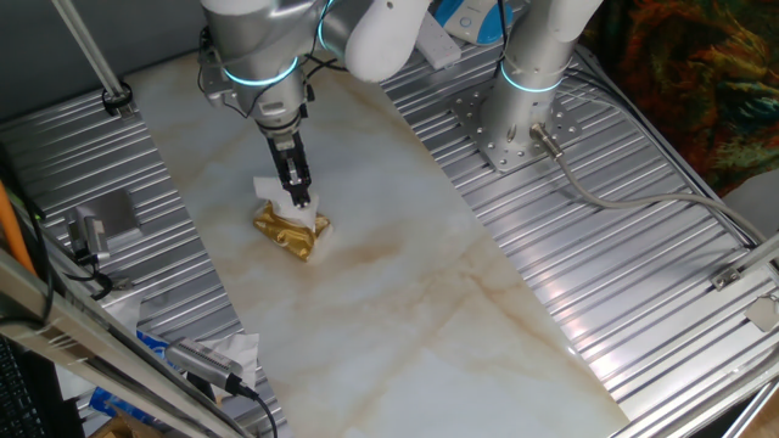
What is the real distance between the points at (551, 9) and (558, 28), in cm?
4.8
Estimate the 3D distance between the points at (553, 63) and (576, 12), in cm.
12.4
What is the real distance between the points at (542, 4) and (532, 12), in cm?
3.9
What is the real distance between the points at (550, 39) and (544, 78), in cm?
10.1
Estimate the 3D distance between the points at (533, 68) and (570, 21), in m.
0.122
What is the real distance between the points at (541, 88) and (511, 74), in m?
0.063
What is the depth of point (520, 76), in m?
1.064
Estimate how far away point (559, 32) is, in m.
0.951
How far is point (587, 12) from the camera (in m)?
0.936
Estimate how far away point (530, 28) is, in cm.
97.6
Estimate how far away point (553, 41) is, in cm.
97.4
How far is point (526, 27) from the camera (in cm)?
98.2
